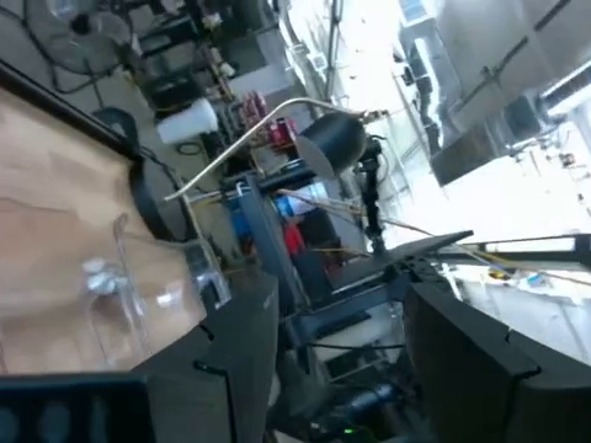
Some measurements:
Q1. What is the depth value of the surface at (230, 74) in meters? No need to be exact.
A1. 4.0 meters.

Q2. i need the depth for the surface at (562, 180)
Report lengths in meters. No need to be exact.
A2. 2.6 meters.

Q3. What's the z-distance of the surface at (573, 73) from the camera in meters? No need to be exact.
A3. 2.1 meters.

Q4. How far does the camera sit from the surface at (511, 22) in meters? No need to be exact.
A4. 2.5 meters.

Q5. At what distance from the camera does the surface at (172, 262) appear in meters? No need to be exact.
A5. 0.5 meters.

